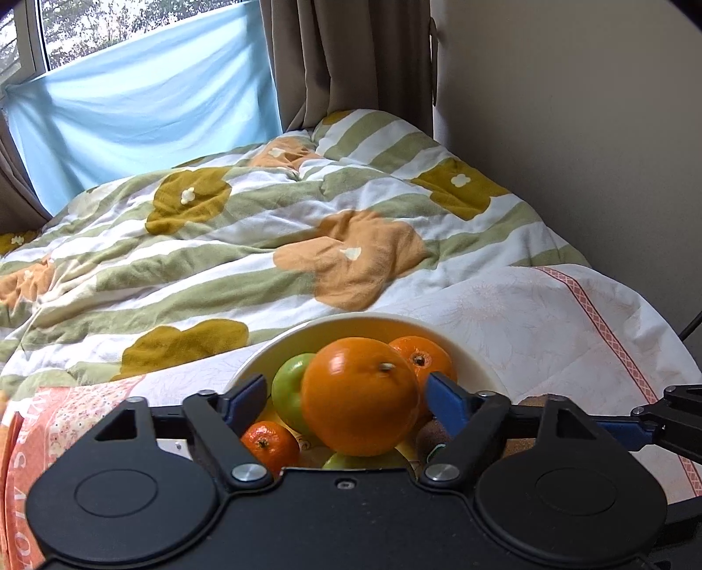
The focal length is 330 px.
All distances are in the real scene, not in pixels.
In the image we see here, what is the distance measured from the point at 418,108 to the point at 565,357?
1207 mm

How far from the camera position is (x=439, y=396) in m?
0.131

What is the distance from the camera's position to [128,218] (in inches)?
28.92

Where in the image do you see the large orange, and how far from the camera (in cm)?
[360,397], 14.2 cm

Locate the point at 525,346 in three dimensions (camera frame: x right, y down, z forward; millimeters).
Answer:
(156, 37, 253)

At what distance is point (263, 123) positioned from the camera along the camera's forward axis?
1170 mm

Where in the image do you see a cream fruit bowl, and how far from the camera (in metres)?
[478,371], 0.209 metres

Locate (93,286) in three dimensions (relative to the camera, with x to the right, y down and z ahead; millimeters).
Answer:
(-562, -39, 568)

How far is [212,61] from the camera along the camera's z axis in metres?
0.916

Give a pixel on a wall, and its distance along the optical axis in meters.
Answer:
[592,132], 0.546 meters

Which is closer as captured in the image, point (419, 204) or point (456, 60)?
point (419, 204)

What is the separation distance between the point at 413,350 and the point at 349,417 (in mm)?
76

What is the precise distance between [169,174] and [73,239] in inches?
14.53

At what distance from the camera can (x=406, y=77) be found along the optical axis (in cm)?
102.9

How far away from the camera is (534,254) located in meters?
0.536

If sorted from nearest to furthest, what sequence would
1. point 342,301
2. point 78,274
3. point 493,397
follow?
1. point 493,397
2. point 342,301
3. point 78,274

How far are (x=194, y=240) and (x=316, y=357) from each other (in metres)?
0.611

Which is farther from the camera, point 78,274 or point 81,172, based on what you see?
point 81,172

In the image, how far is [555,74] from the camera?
0.562 meters

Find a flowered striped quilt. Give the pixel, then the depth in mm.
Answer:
[263,246], 657 mm

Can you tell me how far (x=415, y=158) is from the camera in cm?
83.8

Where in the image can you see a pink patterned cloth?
(53, 421)
